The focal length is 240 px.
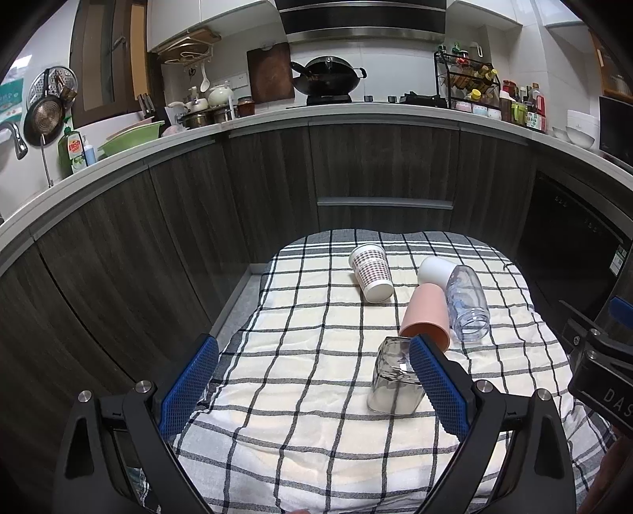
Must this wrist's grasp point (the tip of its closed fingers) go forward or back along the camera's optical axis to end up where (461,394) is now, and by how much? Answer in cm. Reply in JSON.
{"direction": "back", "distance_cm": 6.8}

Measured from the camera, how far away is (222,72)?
1.104m

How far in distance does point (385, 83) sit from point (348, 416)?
154.1 centimetres

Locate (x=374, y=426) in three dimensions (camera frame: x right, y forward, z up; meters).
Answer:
(0.073, 0.242, -0.190)

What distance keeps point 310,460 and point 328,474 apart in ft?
0.088

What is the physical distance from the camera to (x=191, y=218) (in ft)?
2.538

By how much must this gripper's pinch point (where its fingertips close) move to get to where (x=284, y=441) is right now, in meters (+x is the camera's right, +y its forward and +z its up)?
(-0.034, 0.102, -0.170)

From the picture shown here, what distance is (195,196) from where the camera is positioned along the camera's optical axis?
0.784m

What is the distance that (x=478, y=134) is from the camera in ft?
2.256

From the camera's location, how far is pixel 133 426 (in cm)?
4.5

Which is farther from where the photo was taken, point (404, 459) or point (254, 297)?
point (254, 297)

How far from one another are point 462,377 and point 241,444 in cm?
26.8

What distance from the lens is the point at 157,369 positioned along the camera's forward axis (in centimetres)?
58.6

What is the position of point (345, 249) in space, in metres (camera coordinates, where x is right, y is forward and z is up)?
(0.076, 0.570, 0.044)

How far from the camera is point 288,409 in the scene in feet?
0.889

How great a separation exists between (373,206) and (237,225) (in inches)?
24.86

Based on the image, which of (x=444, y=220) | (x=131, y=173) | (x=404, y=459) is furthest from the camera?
(x=444, y=220)

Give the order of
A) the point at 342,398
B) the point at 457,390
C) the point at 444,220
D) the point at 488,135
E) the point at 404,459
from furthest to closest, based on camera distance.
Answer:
the point at 444,220
the point at 488,135
the point at 342,398
the point at 404,459
the point at 457,390

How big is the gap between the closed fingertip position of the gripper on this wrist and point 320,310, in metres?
0.287

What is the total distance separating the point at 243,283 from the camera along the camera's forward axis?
47.66 inches

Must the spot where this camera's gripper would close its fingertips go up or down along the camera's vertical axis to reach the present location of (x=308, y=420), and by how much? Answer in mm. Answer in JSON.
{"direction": "down", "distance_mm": 152}

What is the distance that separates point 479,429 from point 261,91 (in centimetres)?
165.1

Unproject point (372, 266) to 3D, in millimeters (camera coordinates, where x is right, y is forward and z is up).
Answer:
(102, 412, 2)

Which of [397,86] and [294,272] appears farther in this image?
[397,86]

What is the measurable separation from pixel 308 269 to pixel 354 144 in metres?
0.597

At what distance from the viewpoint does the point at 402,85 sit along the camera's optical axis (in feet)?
3.439

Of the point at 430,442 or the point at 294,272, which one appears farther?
the point at 294,272
